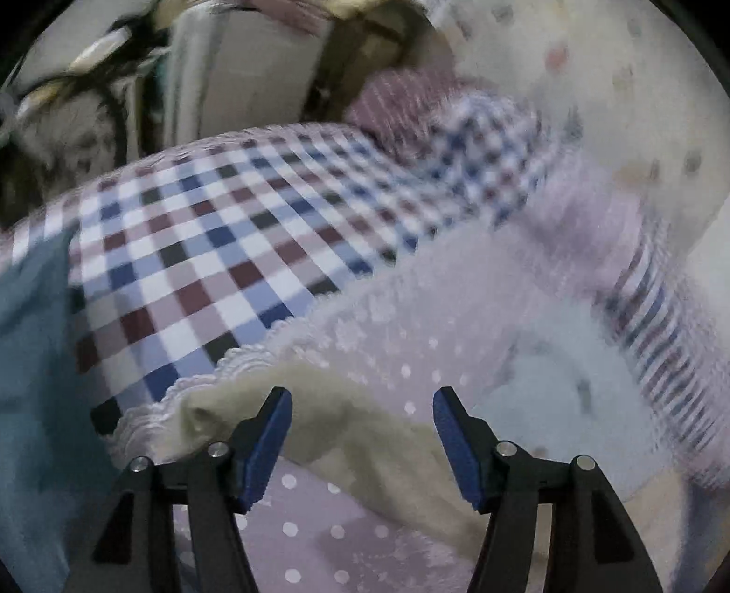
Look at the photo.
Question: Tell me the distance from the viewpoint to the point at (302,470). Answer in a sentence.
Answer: Seen from the camera, the point at (302,470) lies at a depth of 5.5 inches.

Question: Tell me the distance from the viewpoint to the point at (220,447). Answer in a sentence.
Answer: Seen from the camera, the point at (220,447) lies at a depth of 2.7 inches.

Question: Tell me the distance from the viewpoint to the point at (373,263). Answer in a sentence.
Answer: Seen from the camera, the point at (373,263) lies at a depth of 10.6 inches.

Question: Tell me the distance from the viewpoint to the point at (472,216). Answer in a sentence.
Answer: Seen from the camera, the point at (472,216) lies at a depth of 16.4 inches.

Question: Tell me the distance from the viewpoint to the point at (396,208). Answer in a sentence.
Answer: Seen from the camera, the point at (396,208) lies at a depth of 13.7 inches.

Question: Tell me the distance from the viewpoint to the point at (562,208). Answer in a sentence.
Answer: Seen from the camera, the point at (562,208) lies at a depth of 15.2 inches.

